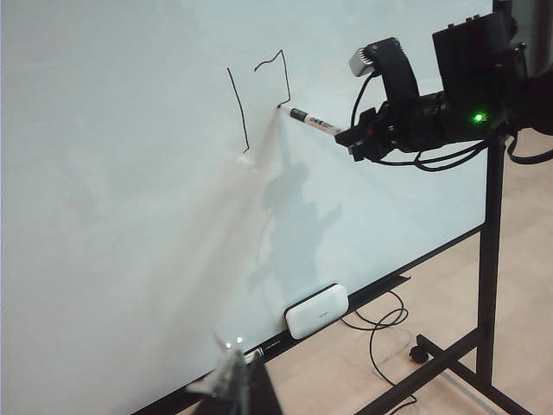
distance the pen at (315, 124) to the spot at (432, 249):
0.482m.
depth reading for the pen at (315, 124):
0.554m.
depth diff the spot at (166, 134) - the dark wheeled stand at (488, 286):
-0.510m.
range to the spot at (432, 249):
0.879m.
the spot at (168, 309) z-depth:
0.610m.
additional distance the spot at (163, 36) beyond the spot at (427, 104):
0.084m.
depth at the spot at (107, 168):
0.508m.
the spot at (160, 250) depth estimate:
0.575m.
